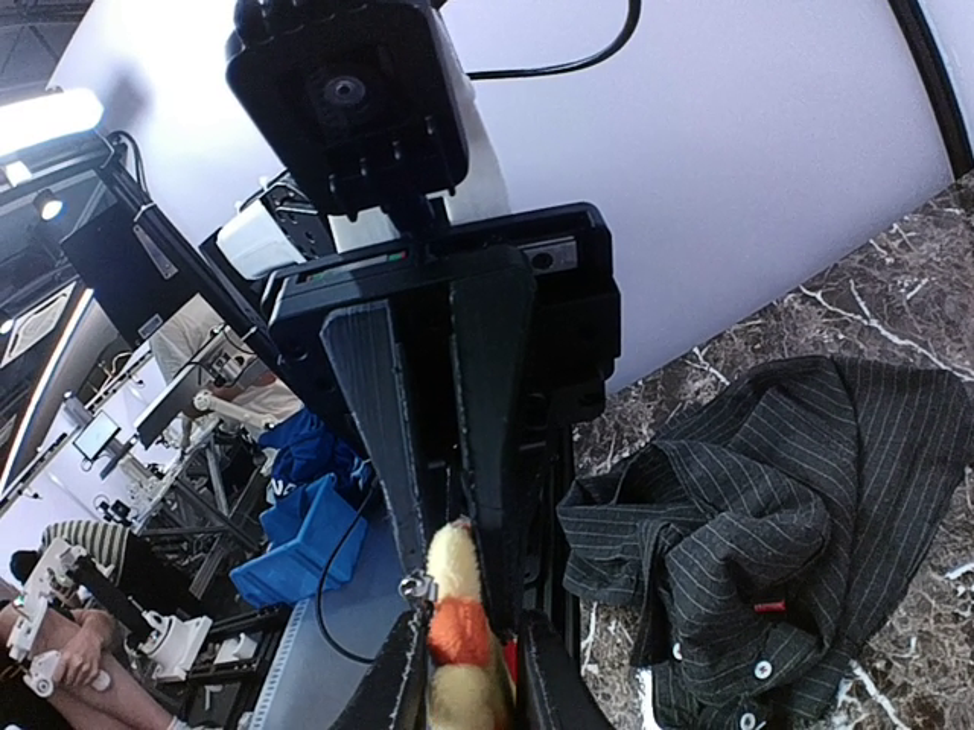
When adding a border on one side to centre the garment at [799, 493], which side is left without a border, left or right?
left
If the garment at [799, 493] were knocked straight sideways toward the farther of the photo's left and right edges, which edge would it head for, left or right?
left
